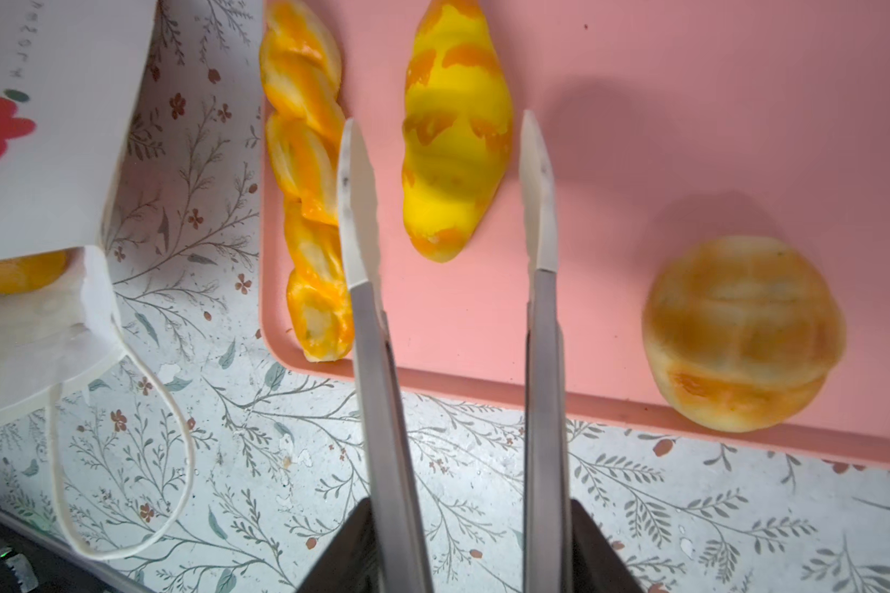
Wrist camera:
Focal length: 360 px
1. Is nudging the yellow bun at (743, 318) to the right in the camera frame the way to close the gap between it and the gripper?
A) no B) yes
A
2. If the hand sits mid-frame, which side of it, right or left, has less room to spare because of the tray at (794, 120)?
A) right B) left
A
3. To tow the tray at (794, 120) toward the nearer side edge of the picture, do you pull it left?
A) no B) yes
A
